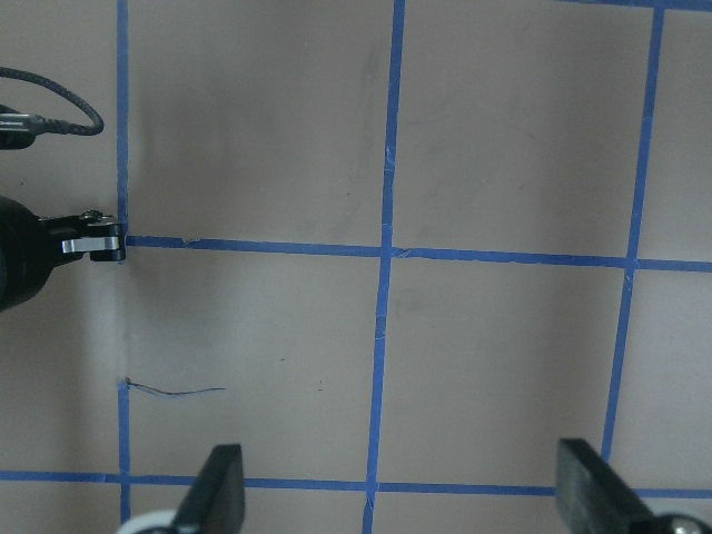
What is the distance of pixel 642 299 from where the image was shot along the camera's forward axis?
0.508 meters

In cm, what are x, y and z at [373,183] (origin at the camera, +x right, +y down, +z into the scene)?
(1.5, -8.0, 48.3)

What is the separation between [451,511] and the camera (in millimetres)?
537

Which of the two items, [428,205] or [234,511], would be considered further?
[428,205]

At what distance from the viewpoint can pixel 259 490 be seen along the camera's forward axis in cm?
52.7

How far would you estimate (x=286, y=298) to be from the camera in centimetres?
49.7

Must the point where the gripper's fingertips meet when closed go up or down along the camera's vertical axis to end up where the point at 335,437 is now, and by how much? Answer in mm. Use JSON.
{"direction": "down", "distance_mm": 113}

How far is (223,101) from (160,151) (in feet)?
0.240

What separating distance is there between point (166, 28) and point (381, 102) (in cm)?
20.1

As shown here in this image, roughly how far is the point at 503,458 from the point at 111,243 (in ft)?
1.406

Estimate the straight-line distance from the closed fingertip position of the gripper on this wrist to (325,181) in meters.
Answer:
0.352

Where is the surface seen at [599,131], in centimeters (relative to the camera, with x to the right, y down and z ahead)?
(22.6, -12.8, 48.2)

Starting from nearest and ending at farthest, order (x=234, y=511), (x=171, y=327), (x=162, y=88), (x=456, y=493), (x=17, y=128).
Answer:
(x=234, y=511) → (x=17, y=128) → (x=162, y=88) → (x=171, y=327) → (x=456, y=493)

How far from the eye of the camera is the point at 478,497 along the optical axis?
536mm

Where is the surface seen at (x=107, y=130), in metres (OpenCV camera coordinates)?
(-0.226, -0.125, 0.467)

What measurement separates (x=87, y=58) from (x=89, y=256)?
0.583 feet

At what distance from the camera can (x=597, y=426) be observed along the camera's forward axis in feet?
1.730

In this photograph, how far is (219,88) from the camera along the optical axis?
1.526 ft

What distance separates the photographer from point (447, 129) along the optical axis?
47.7cm

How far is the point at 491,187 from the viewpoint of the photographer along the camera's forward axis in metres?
0.487

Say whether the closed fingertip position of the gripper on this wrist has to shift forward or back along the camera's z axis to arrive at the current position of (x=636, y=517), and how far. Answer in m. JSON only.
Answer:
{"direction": "back", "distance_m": 0.051}

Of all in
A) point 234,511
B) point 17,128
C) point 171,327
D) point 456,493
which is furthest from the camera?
point 456,493

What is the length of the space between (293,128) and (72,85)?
19.9 cm

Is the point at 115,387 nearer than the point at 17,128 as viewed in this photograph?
No

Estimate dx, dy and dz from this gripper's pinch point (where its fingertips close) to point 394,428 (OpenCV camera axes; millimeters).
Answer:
(25, 104, 360)

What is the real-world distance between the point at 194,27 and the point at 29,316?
31.0 cm

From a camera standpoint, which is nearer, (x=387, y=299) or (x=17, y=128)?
(x=17, y=128)
